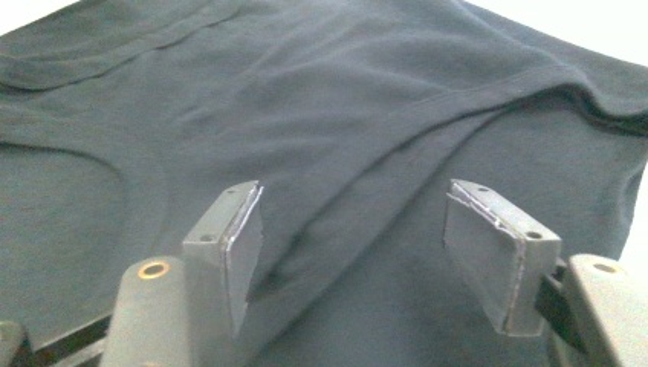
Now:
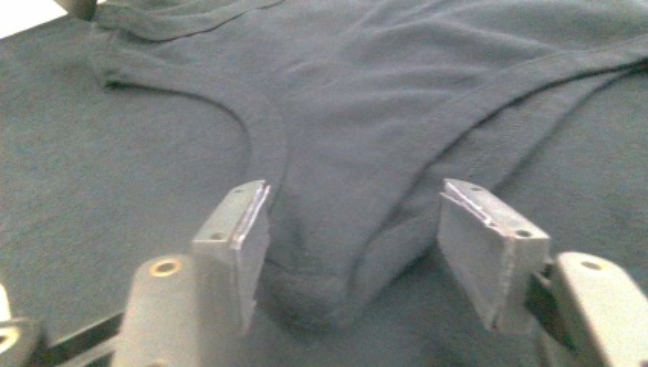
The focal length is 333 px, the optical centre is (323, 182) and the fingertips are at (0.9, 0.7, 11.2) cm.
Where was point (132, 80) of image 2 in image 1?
[6, 139]
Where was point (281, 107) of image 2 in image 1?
[170, 162]
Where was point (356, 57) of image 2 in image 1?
[252, 102]
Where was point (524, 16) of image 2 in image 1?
[415, 53]
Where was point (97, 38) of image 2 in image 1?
out of view
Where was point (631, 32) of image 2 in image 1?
[508, 71]
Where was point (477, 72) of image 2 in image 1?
[367, 116]
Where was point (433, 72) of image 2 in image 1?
[326, 117]
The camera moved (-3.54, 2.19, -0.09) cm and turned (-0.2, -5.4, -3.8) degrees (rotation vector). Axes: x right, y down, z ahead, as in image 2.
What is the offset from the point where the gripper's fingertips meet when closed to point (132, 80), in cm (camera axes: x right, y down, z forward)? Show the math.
Match in image 1: (6, 139)
Lens distortion: small
Corrected for the turn = (6, 139) rotated by (0.2, 5.4, 3.8) degrees = (64, 123)
Parallax in x = 64 - 132 = -68 px
Pixels from centre = 64 - 323 = -259 px
Depth = (focal length × move right - pixels from centre × move ahead) / parallax = (333 × (-3.54) - (-259) × (-0.09)) / (-68) = (-1178.82 - 23.31) / (-68) = -1202.13 / (-68) = 17.7 cm
Right of the camera ≈ -10.3 cm
Down from the camera ≈ -5.5 cm
From the fingertips = (right, down, depth) - fingertips = (-10.3, -5.5, 17.7) - (0.9, 0.7, 11.2) = (-11.2, -6.2, 6.5) cm
If I closed now, would that point be between the fingertips? no
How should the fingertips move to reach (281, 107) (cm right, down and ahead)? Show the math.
Match in image 1: (170, 162)
Lens distortion: small
Corrected for the turn = (170, 162) rotated by (0.2, 5.4, 3.8) degrees = (208, 153)
Parallax in x = 208 - 281 = -73 px
Pixels from centre = 208 - 323 = -115 px
Depth = (focal length × move right - pixels from centre × move ahead) / parallax = (333 × (-3.54) - (-115) × (-0.09)) / (-73) = (-1178.82 - 10.35) / (-73) = -1189.17 / (-73) = 16.3 cm
Right of the camera = (x - centre x) × depth / focal length = (281 - 323) × 16.3 / 333 = -2.1 cm
Down from the camera = (y - centre y) × depth / focal length = (107 - 182) × 16.3 / 333 = -3.7 cm
From the fingertips = (right, down, depth) - fingertips = (-2.1, -3.7, 16.3) - (0.9, 0.7, 11.2) = (-3.0, -4.4, 5.1) cm
If I closed now, would that point be between the fingertips? no
